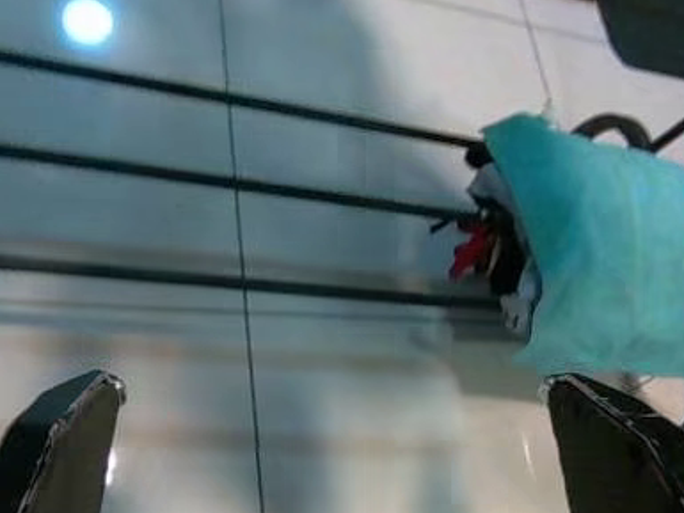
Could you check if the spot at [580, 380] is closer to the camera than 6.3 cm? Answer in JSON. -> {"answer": false}
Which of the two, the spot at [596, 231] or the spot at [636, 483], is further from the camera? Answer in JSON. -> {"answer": "spot at [596, 231]"}
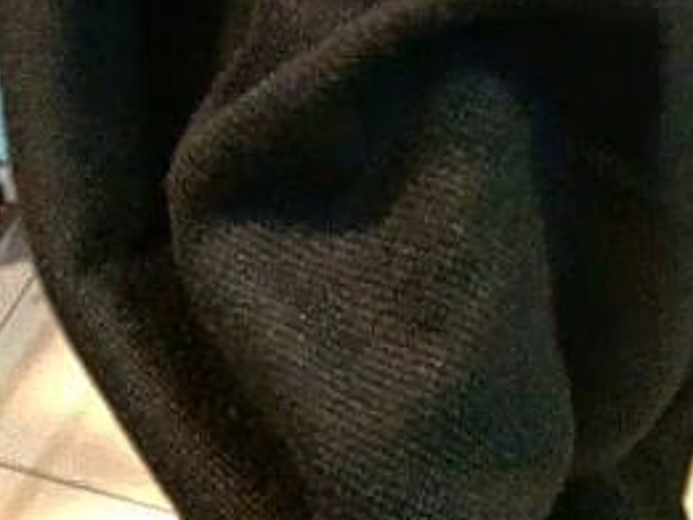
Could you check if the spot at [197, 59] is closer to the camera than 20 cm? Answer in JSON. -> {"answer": true}
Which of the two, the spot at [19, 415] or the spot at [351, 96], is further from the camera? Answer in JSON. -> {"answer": "spot at [19, 415]"}
